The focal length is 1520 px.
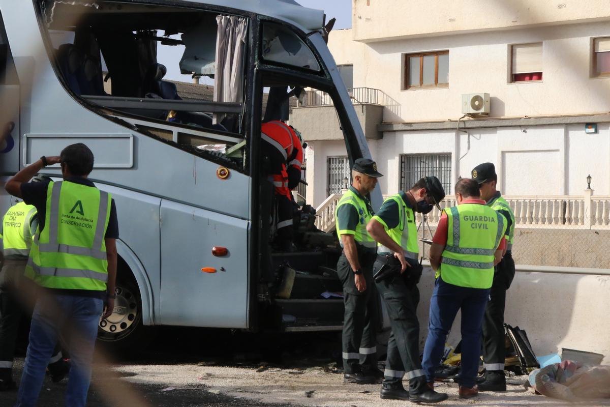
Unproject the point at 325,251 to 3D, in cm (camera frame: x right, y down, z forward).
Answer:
(21, 49, 1548)

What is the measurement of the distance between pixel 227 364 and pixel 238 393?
8.72ft

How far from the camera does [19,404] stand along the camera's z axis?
8.20m

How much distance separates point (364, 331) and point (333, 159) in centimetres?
4045

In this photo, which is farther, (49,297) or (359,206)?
(359,206)

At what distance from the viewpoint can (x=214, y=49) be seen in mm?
13571

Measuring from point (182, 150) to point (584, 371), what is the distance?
12.8 feet

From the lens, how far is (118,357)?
44.0 feet

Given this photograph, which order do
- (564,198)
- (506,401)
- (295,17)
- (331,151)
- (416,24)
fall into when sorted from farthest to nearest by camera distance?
1. (331,151)
2. (564,198)
3. (295,17)
4. (506,401)
5. (416,24)

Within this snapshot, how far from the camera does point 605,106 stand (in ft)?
5.60

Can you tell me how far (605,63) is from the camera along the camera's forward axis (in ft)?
9.73

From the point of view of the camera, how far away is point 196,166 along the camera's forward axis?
12.9 m

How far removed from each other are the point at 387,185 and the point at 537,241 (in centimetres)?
1154

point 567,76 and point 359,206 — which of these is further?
point 359,206

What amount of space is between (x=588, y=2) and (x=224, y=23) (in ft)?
34.1

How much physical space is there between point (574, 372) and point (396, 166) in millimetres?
38406

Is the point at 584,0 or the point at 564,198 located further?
the point at 564,198

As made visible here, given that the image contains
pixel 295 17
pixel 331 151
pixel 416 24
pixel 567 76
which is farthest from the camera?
pixel 331 151

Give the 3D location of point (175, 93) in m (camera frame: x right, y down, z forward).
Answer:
(-1.19, -1.01, 13.97)

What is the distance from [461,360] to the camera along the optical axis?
36.5 feet

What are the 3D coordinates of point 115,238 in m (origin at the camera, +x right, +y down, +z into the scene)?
(-1.08, 0.20, 8.66)

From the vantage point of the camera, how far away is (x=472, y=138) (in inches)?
1839

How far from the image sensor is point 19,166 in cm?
1284
